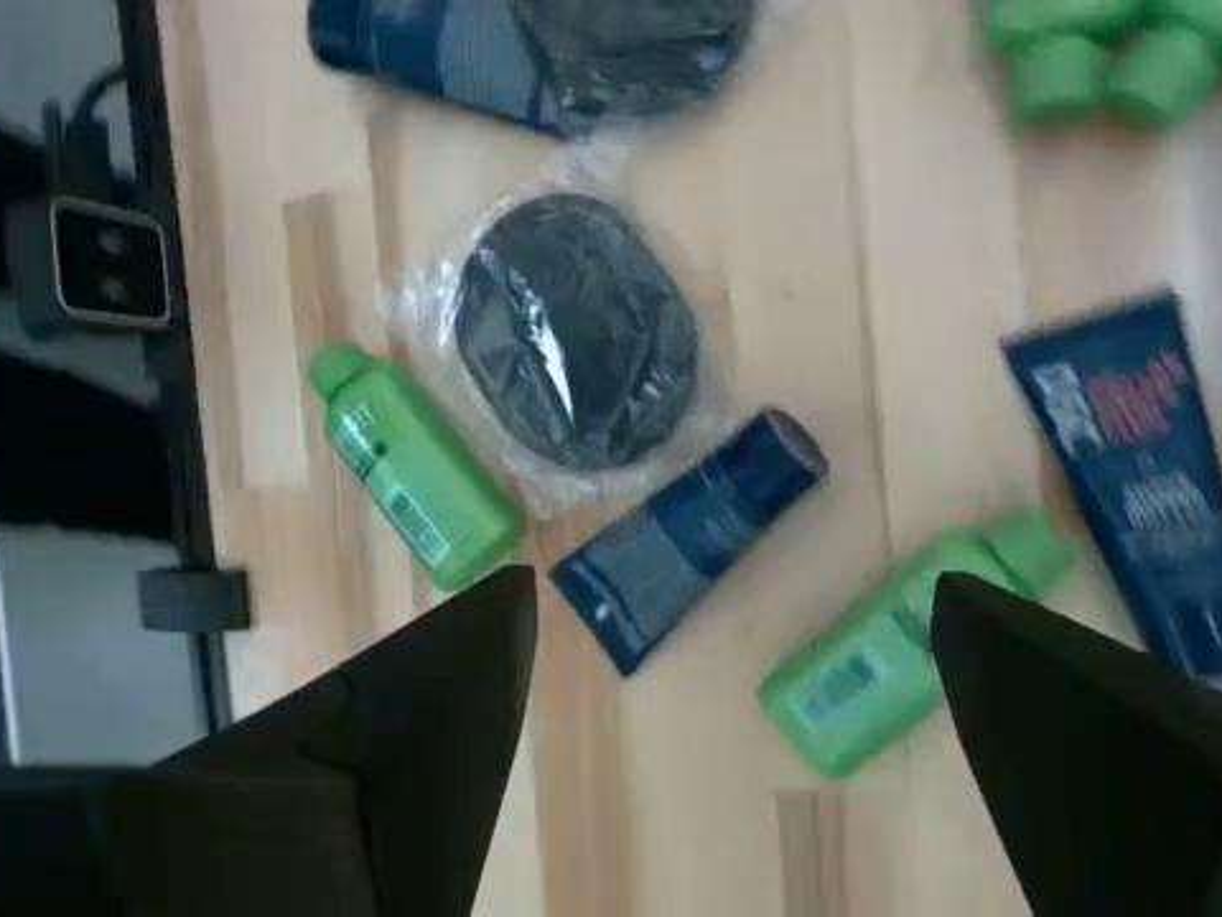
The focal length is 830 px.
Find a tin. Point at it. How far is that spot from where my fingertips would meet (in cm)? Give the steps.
Where the fingertips would meet: at (741, 610), depth ≈ 10.9 cm
Tin: at (576, 360), depth ≈ 27.9 cm
Forward = object depth - fingertip depth = 27.9 - 10.9 = 17.0 cm
Right of the fingertips ≈ -3.9 cm
Down from the fingertips ≈ -5.5 cm
Straight-line distance = √(forward² + right² + down²) = √(17.0² + (-3.9)² + (-5.5)²) = 18.3 cm
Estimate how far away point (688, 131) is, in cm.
27.2
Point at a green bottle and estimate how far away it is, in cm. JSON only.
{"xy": [887, 668], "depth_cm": 23.4}
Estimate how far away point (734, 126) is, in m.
0.27
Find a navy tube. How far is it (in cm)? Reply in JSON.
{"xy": [683, 541], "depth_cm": 25.8}
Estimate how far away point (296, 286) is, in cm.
32.8
